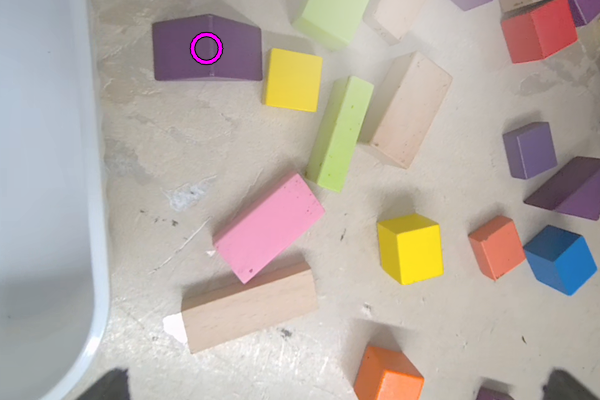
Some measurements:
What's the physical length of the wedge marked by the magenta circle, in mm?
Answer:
55
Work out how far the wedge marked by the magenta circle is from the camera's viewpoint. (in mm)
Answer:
206
